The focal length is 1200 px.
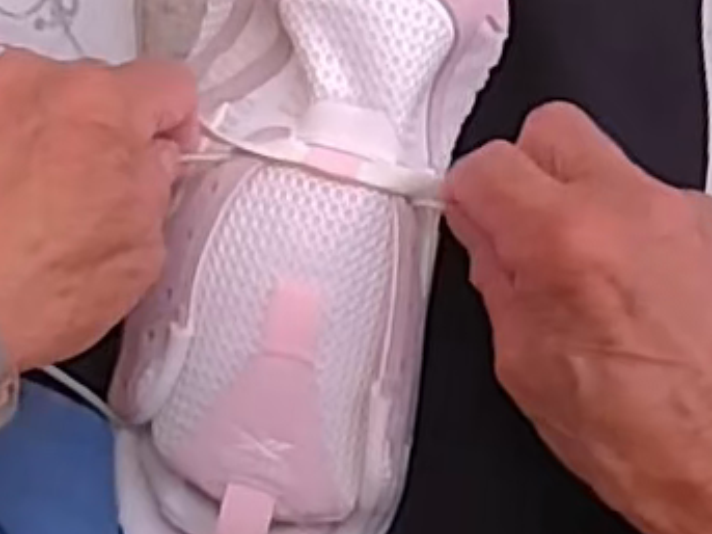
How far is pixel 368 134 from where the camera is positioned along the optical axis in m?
0.356

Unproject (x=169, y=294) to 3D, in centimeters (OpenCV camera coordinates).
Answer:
(-5.6, 0.8, 35.7)

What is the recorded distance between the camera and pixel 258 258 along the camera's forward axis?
35.2cm

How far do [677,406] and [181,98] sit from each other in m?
0.151

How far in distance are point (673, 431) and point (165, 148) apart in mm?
155

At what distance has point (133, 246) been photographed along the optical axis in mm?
292

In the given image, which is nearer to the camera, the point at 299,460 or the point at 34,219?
the point at 34,219

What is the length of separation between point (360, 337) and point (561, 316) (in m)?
0.077

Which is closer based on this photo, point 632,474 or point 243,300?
point 632,474

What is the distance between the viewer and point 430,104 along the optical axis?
0.378 metres

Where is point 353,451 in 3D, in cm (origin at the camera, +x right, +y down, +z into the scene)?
(-0.1, 5.6, 36.5)

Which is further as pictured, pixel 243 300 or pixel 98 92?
pixel 243 300

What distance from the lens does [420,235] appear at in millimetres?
371

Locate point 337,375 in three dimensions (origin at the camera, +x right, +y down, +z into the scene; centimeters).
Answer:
(-0.6, 3.2, 35.8)

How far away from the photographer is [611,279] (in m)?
0.296

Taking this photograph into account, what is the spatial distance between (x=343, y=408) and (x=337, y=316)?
0.028 meters

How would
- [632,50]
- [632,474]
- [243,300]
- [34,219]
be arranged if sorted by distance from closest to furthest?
[34,219] → [632,474] → [243,300] → [632,50]

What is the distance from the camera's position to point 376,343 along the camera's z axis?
0.357 meters

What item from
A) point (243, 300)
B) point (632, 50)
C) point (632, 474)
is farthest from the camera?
point (632, 50)

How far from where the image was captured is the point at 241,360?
35.4 centimetres

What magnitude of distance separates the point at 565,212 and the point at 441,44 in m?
0.084

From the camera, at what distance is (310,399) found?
1.167 ft

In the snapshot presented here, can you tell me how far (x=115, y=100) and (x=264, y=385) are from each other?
103mm
